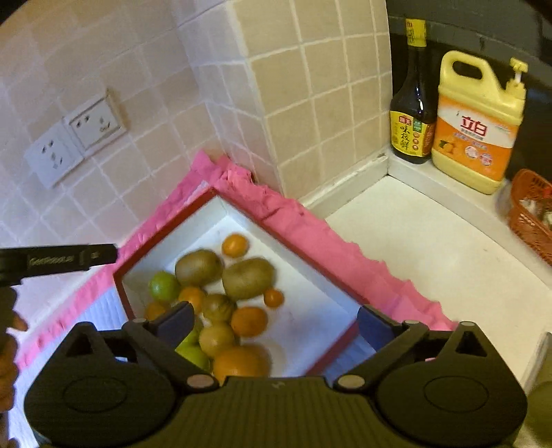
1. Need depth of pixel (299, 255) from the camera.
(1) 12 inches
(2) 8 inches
1
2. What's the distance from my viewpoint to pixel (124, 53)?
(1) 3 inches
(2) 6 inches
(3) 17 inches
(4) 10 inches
4
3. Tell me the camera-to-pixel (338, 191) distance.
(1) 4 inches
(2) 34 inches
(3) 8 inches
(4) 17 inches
4
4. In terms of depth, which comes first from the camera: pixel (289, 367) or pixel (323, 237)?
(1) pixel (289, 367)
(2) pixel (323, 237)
1
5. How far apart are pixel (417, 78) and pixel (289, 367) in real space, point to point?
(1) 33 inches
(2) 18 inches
2
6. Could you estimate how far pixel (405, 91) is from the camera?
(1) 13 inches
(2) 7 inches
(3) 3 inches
1
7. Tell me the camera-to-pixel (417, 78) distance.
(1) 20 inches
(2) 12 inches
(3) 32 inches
2
